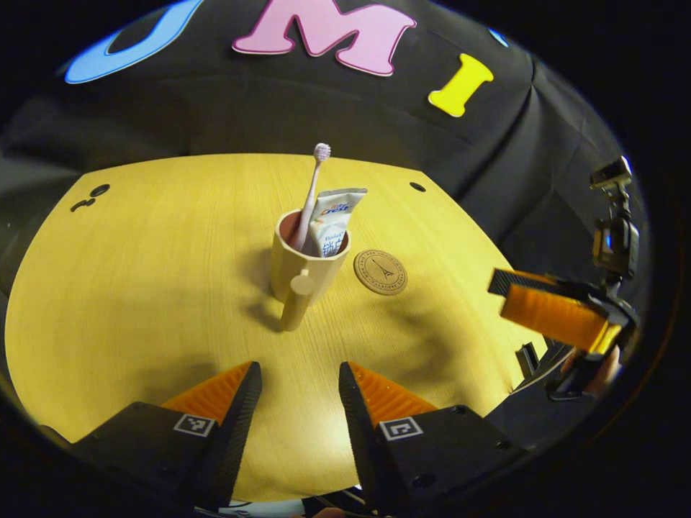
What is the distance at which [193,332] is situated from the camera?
202 mm

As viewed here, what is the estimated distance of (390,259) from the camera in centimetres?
38.9

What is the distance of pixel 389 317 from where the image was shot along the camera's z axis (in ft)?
1.011

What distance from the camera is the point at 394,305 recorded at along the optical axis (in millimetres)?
327

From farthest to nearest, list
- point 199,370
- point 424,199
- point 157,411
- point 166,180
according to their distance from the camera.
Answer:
point 424,199 → point 166,180 → point 199,370 → point 157,411

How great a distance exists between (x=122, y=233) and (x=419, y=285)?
504mm

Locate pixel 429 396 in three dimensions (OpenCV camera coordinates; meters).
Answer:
(0.121, 0.201, 0.242)

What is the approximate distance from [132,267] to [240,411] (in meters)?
0.288

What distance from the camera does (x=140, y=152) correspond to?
32.5 centimetres

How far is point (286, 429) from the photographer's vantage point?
0.551 feet

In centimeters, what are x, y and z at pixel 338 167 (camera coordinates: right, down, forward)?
(-1.0, -28.1, 58.0)

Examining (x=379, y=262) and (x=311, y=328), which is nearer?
(x=311, y=328)

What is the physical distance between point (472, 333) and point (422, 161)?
632mm

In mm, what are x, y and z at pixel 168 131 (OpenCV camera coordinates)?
(-371, -335, 321)

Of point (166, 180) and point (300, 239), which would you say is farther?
point (166, 180)

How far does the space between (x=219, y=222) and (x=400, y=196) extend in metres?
0.443

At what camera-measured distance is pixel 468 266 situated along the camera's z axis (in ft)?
1.539

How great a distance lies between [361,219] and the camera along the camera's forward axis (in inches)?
17.53

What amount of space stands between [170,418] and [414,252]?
0.438 meters

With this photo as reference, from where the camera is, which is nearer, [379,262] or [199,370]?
[199,370]

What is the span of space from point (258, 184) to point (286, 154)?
0.195 meters

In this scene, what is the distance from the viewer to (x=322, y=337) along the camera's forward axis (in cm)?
25.7

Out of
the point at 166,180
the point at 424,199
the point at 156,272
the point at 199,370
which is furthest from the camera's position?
the point at 424,199
